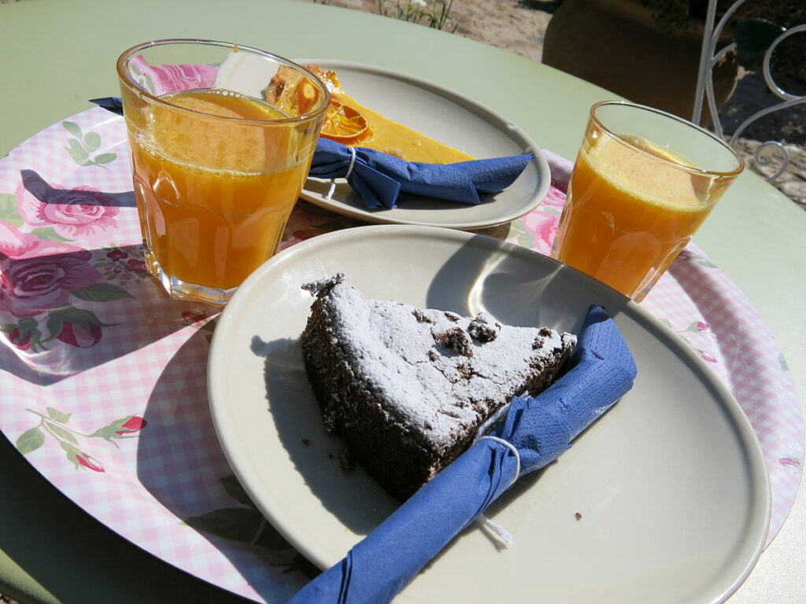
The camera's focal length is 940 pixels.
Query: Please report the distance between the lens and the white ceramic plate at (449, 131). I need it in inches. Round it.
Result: Roughly 20 in.
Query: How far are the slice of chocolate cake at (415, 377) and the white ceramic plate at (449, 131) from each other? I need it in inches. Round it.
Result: Around 9 in.
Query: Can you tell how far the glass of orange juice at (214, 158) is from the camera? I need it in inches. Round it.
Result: I'd estimate 13 in.
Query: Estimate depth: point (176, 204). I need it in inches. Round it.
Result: I'd estimate 14 in.
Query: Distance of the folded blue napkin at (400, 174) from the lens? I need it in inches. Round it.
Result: 17 in.
